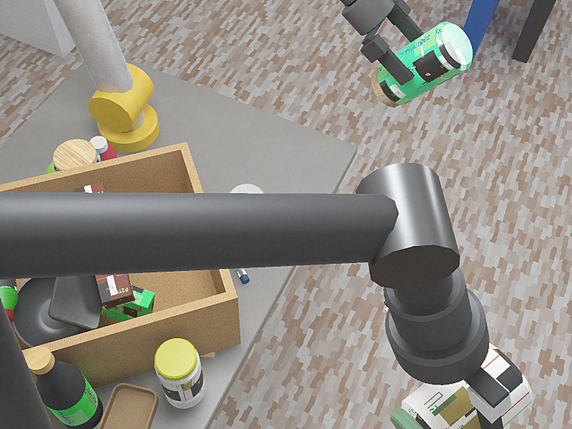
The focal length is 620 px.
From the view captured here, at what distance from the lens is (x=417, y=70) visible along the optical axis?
86.7 centimetres

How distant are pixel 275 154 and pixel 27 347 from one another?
0.57 metres

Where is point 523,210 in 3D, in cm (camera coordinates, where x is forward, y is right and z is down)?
(218.4, 84.0, -1.4)

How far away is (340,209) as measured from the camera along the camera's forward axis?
37.1cm

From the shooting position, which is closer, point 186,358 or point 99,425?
point 186,358

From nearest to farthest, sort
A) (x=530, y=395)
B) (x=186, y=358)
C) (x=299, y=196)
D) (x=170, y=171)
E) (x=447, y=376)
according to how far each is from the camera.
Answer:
(x=299, y=196), (x=447, y=376), (x=530, y=395), (x=186, y=358), (x=170, y=171)

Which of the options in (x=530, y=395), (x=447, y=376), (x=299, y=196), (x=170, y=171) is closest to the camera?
(x=299, y=196)

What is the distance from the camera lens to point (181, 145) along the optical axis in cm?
101.8

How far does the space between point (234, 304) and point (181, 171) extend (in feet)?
0.95

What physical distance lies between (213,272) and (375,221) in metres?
0.66

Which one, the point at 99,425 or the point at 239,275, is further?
the point at 239,275

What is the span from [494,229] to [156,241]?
1.98 m

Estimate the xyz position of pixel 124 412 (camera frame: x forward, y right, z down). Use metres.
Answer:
(0.938, -0.245, 0.302)

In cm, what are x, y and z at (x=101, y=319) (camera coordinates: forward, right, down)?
(102.0, -30.6, 17.5)

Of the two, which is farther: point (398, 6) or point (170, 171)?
point (170, 171)

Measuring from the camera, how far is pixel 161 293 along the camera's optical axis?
1.05m

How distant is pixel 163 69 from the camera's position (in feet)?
8.24

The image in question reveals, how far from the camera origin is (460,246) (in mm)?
2092

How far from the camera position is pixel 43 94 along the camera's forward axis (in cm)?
241.2

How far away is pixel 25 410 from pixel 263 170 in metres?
0.78

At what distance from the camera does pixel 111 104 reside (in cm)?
111.8

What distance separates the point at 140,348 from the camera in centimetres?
89.8

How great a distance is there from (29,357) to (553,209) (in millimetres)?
1928
